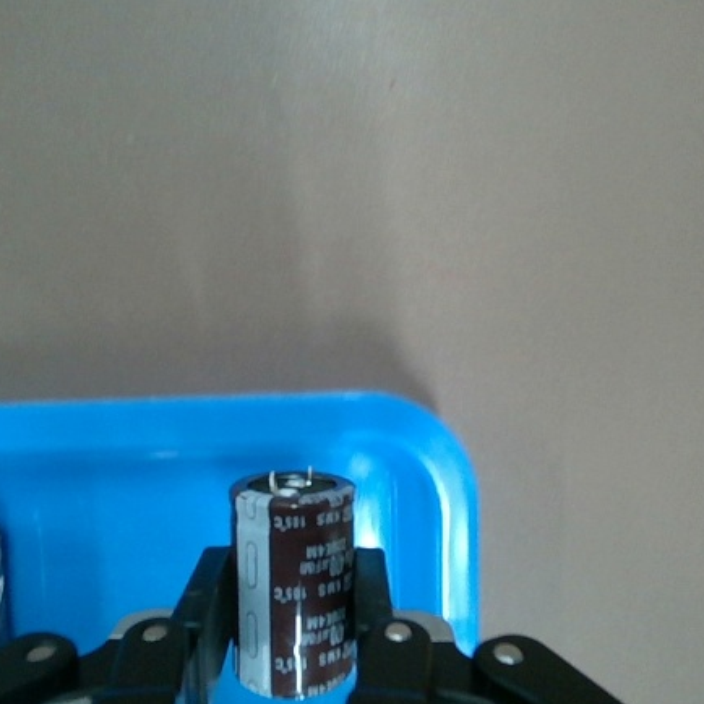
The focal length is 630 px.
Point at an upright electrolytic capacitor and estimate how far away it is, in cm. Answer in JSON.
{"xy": [292, 584], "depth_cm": 13.5}
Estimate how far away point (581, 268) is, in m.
0.22
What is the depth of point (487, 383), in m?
0.22
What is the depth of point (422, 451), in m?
0.19
